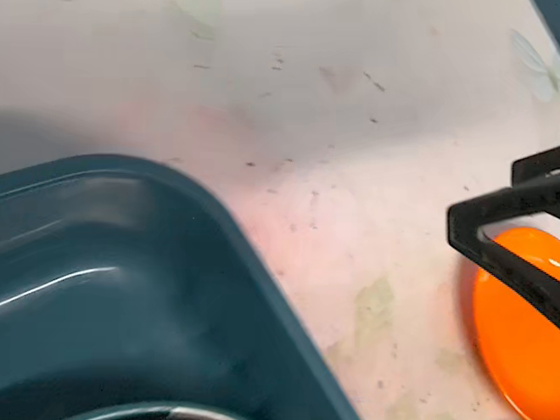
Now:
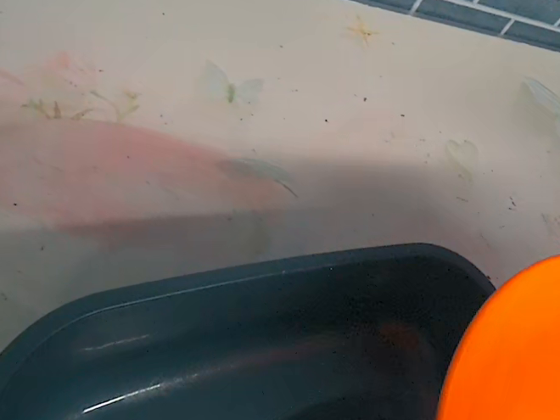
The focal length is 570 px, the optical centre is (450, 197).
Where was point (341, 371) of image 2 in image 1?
[19, 340]
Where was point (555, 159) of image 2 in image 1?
out of view
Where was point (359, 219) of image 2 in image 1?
[30, 121]
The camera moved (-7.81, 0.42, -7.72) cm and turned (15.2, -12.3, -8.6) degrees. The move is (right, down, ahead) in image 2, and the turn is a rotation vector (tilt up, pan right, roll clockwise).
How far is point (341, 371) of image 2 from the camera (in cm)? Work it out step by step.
Same point in image 1: (19, 340)
Lens distortion: small, but non-square pixels can throw off triangulation
Estimated depth ≈ 33.8 cm
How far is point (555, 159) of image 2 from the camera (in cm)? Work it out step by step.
Same point in image 1: out of view, so can't triangulate
Estimated depth ≈ 56.9 cm
